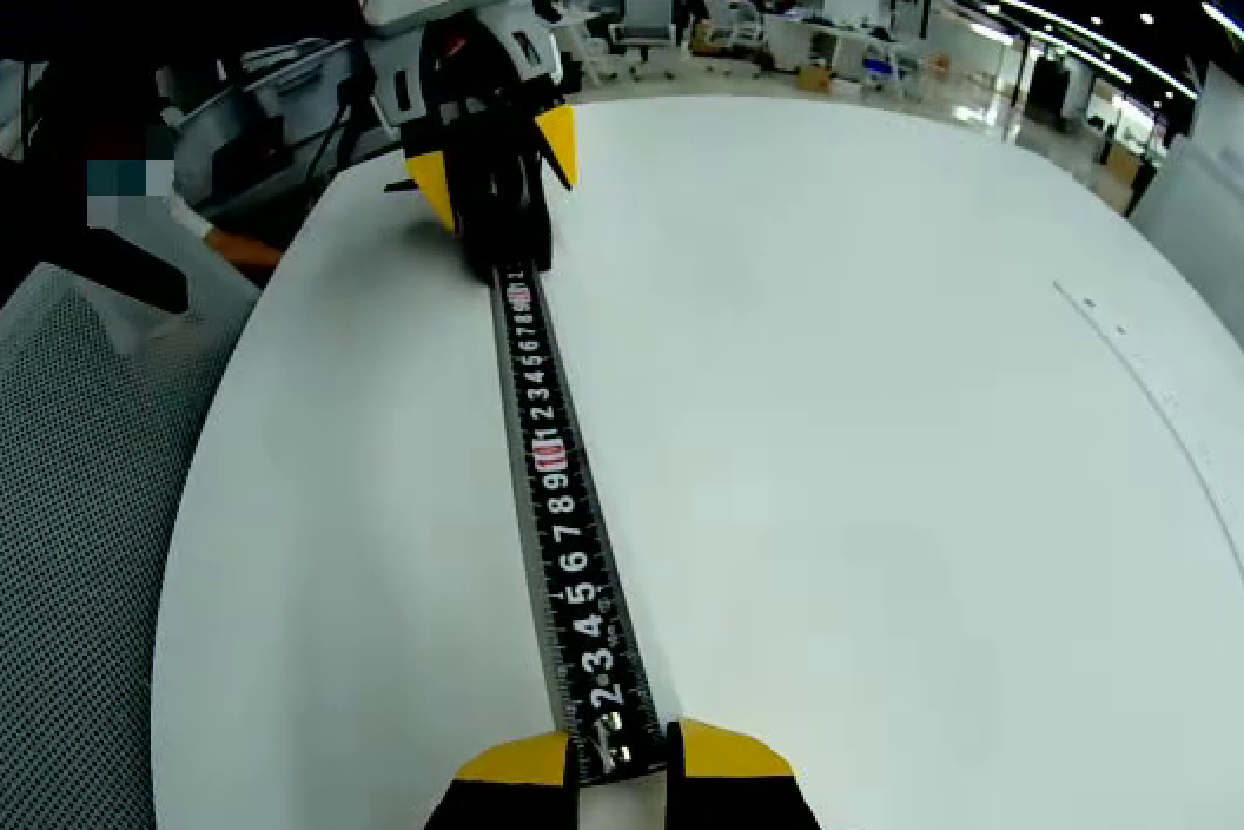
The true width of the tape measure is 26mm.
The depth of the tape measure is 128mm.
